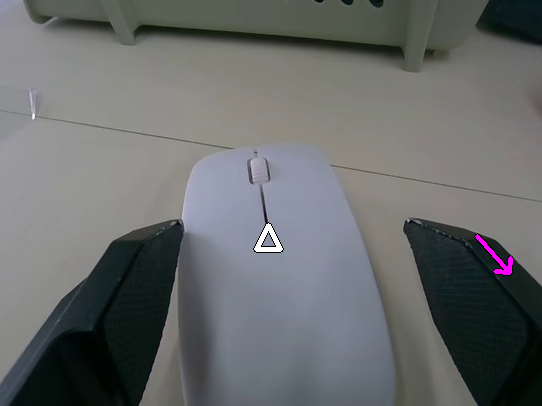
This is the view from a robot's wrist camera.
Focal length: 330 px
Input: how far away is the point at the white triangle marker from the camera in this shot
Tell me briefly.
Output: Looks like 0.095 m.
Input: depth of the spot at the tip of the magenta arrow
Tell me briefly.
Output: Roughly 0.064 m.
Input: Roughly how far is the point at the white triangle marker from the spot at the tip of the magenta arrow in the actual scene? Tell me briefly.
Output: I get 0.056 m.
